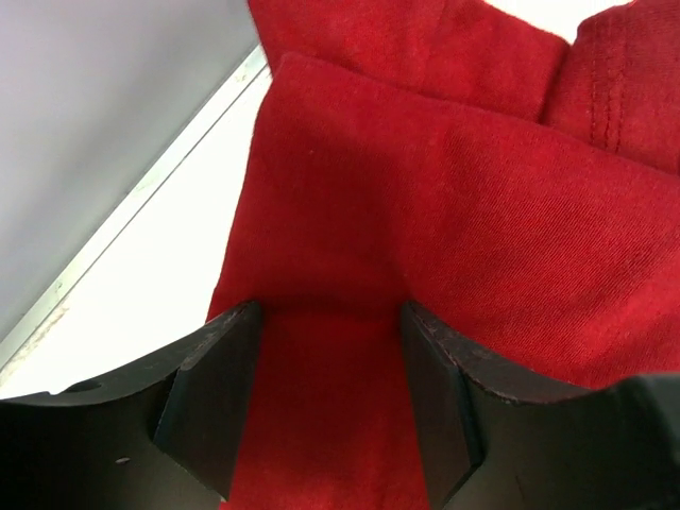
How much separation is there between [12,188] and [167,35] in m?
0.078

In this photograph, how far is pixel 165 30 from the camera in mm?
147

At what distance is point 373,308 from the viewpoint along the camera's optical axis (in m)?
0.148

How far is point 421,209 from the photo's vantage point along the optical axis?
0.137 meters

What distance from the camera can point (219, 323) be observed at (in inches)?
4.61

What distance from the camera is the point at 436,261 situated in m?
0.140

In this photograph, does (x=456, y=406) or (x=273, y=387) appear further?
(x=273, y=387)

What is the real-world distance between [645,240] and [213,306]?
0.148 m

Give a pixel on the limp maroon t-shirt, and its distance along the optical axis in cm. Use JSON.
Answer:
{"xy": [425, 213], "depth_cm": 13.8}

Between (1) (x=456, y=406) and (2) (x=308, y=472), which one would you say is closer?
(1) (x=456, y=406)

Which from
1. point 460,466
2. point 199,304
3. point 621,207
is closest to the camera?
point 460,466

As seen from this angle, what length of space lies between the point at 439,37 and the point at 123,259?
15.2cm

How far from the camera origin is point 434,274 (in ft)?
0.464

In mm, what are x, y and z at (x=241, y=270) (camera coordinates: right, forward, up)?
(-35, 144, -3)

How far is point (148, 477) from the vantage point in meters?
0.071

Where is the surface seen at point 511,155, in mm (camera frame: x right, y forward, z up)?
(55, 134, 34)

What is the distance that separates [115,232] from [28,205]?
3.1 centimetres

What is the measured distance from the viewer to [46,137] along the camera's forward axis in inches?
5.64
